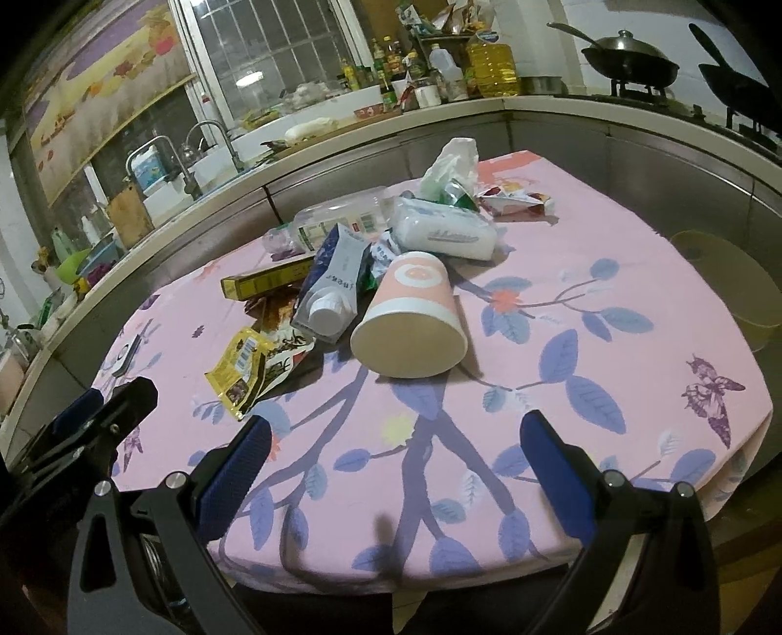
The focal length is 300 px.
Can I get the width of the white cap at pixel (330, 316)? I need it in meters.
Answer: about 0.033 metres
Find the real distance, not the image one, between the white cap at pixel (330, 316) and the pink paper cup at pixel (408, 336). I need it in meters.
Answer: about 0.071 metres
